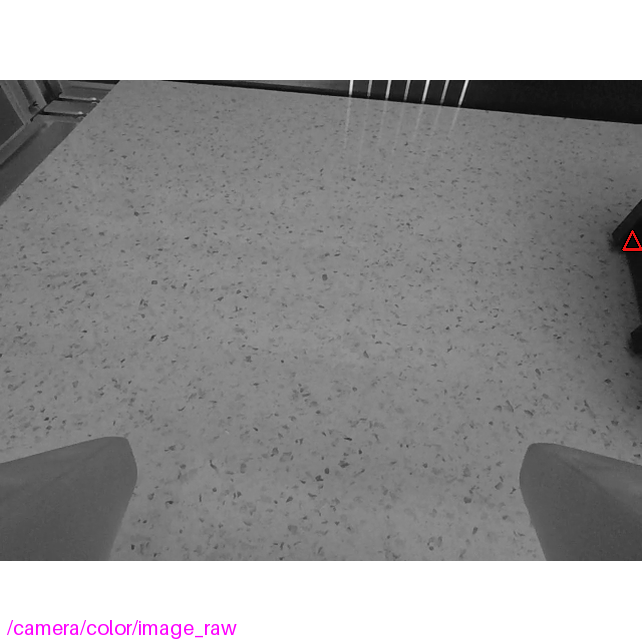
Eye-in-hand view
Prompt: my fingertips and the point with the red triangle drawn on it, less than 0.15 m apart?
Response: no

